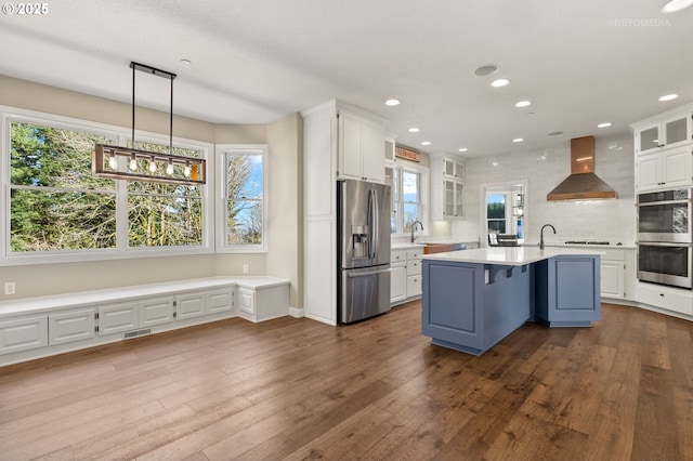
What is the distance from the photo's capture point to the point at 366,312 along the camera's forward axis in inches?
176

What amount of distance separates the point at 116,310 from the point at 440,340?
3442 mm

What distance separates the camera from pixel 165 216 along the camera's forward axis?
14.9 ft

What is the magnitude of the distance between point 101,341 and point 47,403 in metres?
1.24

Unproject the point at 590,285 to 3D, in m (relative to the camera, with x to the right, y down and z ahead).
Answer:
(2.99, 0.67, 4.12)

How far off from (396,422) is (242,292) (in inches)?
119

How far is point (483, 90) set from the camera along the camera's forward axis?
380 centimetres

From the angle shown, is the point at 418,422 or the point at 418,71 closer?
the point at 418,422

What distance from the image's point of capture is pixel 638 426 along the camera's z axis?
2.06 m

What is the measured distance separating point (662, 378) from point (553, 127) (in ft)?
12.4

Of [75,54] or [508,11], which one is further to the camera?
[75,54]

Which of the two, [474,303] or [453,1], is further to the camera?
[474,303]

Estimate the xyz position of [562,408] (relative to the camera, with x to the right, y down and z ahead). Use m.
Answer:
(1.46, 1.20, 2.27)

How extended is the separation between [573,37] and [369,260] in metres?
3.08

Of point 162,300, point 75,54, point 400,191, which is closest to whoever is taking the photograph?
point 75,54

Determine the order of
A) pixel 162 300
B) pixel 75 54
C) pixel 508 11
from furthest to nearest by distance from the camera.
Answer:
pixel 162 300 > pixel 75 54 > pixel 508 11

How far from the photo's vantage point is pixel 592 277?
4125 mm

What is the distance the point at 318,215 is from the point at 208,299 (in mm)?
1781

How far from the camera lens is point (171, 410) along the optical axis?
227 cm

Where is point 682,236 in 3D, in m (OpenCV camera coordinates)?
(4.47, 0.08, 4.47)

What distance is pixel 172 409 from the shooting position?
89.7 inches

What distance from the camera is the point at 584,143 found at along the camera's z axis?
5.85 metres

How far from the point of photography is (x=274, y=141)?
16.3 ft
